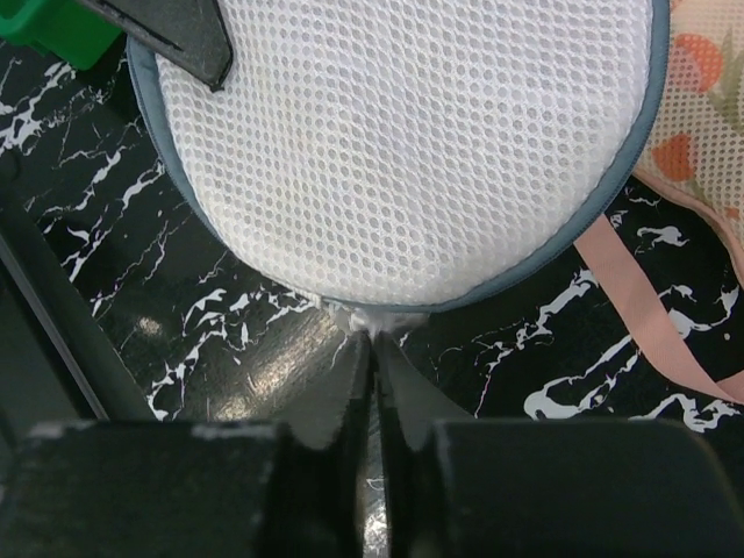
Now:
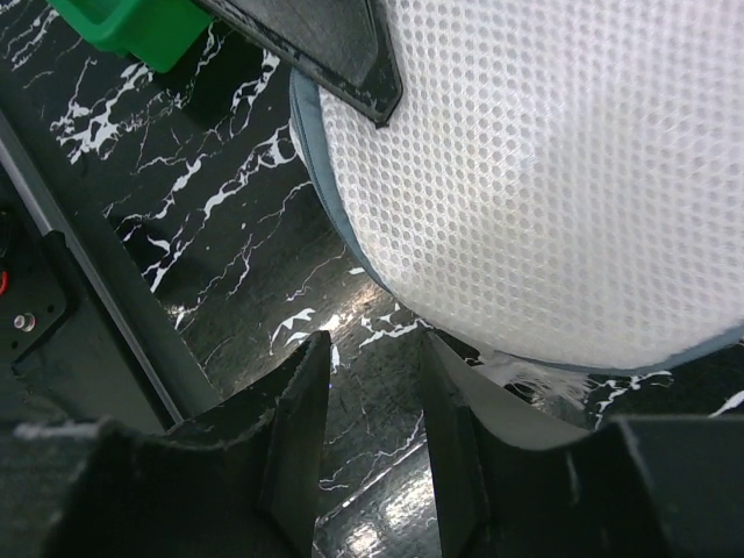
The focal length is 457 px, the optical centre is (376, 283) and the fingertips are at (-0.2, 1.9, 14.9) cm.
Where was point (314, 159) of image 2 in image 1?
[152, 122]
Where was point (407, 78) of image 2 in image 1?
[236, 42]
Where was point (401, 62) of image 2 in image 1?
[229, 26]
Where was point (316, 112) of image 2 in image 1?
[153, 76]
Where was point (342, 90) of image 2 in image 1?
[172, 53]
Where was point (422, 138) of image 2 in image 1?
[251, 98]
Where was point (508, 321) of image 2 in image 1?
[325, 265]
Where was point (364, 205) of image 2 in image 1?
[199, 163]
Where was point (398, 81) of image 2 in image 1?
[225, 44]
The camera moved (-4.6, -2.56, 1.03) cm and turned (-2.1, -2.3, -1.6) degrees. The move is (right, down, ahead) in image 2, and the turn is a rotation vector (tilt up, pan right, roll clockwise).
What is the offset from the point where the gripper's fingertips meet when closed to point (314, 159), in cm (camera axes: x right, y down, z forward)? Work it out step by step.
In image 1: (152, 122)
Lens distortion: small
With the camera's turn undone = (152, 122) rotated by (2.1, 2.3, 1.6) degrees = (176, 100)
Shift in x = 176 - 314 = -138 px
Pixels from centre = 176 - 376 = -200 px
Depth = (focal length × move right - pixels from centre × move ahead) / shift = (457 × (-4.6) - (-200) × 1.03) / (-138) = (-2102.2 - (-206)) / (-138) = -1896.2 / (-138) = 13.7 cm
Right of the camera = (x - centre x) × depth / focal length = (314 - 376) × 13.7 / 457 = -1.9 cm
Down from the camera = (y - centre y) × depth / focal length = (159 - 283) × 13.7 / 457 = -3.7 cm
From the fingertips = (right, down, depth) - fingertips = (-1.9, -3.7, 13.7) - (-0.2, 1.9, 14.9) = (-1.7, -5.6, -1.2) cm
Would closing now pinch that exact spot? no
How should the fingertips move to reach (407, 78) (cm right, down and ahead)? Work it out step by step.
In image 1: (236, 42)
Lens distortion: small
With the camera's turn undone = (236, 42) rotated by (2.1, 2.3, 1.6) degrees = (260, 19)
Shift in x = 260 - 407 = -147 px
Pixels from centre = 260 - 376 = -116 px
Depth = (focal length × move right - pixels from centre × move ahead) / shift = (457 × (-4.6) - (-116) × 1.03) / (-147) = (-2102.2 - (-119.48)) / (-147) = -1982.72 / (-147) = 13.5 cm
Right of the camera = (x - centre x) × depth / focal length = (407 - 376) × 13.5 / 457 = 0.9 cm
Down from the camera = (y - centre y) × depth / focal length = (78 - 283) × 13.5 / 457 = -6.1 cm
From the fingertips = (right, down, depth) - fingertips = (0.9, -6.1, 13.5) - (-0.2, 1.9, 14.9) = (1.1, -8.0, -1.4) cm
Would closing now pinch that exact spot? no
